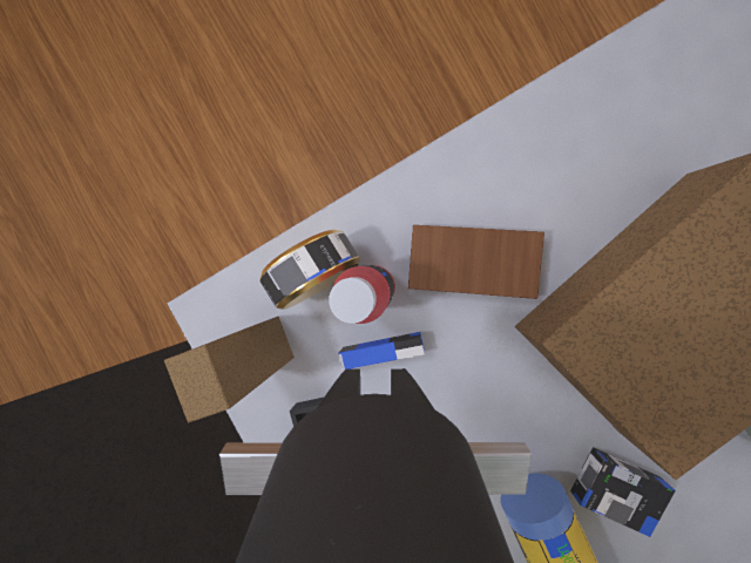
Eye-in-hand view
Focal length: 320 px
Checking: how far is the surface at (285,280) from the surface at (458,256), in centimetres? 15.1 centimeters.
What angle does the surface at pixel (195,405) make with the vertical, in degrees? 90 degrees.
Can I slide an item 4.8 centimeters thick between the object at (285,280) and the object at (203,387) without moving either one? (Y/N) N.
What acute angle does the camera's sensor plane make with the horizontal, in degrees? 8 degrees.
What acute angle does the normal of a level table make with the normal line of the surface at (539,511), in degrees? 90 degrees.
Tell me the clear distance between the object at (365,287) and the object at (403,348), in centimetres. 3.1 centimeters.
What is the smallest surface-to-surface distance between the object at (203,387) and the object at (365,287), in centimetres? 8.3 centimeters.
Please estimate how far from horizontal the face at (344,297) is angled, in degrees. 0 degrees.
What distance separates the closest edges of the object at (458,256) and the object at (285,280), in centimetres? 4.6 centimeters.
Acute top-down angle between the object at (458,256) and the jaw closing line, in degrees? 4 degrees.
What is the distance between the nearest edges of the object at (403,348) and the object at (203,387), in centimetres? 5.4 centimeters.
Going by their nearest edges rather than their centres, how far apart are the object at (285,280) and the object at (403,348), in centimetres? 6.0 centimeters.
